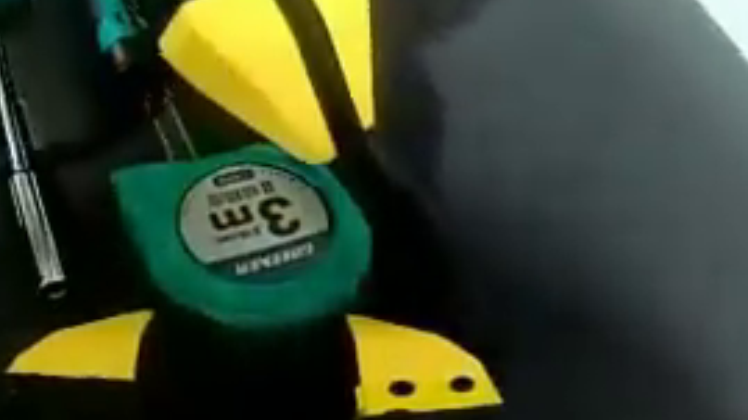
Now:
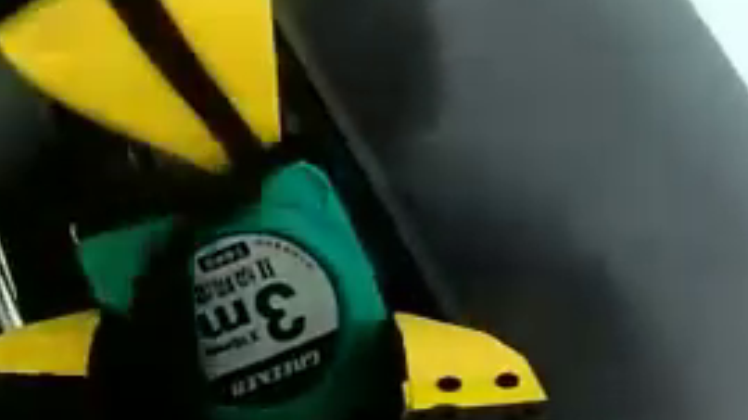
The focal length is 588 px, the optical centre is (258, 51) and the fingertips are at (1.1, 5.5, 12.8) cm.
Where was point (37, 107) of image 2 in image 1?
[77, 85]
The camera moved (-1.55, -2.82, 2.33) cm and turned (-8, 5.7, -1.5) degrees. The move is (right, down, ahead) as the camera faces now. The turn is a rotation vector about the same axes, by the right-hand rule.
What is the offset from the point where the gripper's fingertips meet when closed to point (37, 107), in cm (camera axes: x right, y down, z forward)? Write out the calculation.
Match in image 1: (77, 85)
Lens distortion: small
With the camera's turn undone = (77, 85) rotated by (8, -5.7, 1.5) degrees = (10, -3)
Parallax in y = -3 - 107 = -110 px
Pixels from centre = -3 - 51 = -54 px
Depth = (focal length * move down - pixels from centre * move ahead) / parallax = (588 * (-2.82) - (-54) * 2.33) / (-110) = (-1658.16 - (-125.82)) / (-110) = -1532.34 / (-110) = 13.9 cm
Right of the camera ~ -5.5 cm
Down from the camera ~ 1.4 cm
Offset = (right, down, depth) - fingertips = (-5.5, 1.4, 13.9) - (1.1, 5.5, 12.8) = (-6.6, -4.1, 1.1) cm
Would the fingertips close on that exact spot? no
